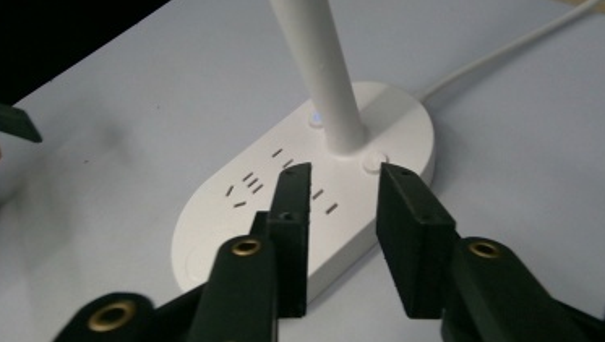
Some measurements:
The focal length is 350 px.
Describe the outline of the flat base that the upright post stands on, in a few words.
A long oval with rounded ends
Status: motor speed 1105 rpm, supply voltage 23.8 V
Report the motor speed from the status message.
The motor speed is 1105 rpm.
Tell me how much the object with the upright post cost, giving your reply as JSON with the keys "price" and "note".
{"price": null, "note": "The photo doesn't show what it cost, so I can't tell."}
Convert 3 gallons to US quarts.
Three US gallons is 12 US quarts.
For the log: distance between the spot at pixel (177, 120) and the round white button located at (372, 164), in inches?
8.1 inches
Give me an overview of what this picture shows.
A white object with an upright post, short dark marks and a pair of round features on its base sits on a pale surface, with a white cable running off behind it. The black jaws of a gripper reach in from the bottom of the view, and the upper left corner is dark.
